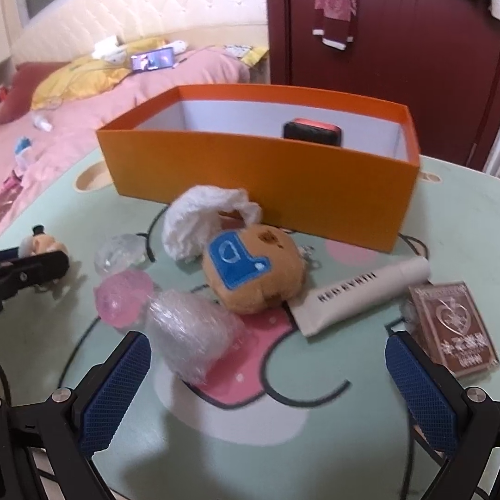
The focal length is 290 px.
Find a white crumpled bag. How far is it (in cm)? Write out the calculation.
Position in the image: (202, 215)
Opposite edges: (161, 240), (247, 193)
Apparent span = sqrt((247 - 161)^2 + (240 - 193)^2) = 98 px
Actual span: about 5.8 cm
Distance = focal length * actual span / apparent span = 290 * 5.8 / 98 = 17.2 cm
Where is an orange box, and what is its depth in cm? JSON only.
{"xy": [267, 178], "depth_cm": 16.9}
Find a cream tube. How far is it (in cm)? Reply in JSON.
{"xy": [360, 296], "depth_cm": 14.1}
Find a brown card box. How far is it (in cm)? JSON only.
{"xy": [452, 326], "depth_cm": 11.7}
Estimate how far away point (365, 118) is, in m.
0.229
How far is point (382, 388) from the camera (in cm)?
12.0
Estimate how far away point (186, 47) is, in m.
0.772
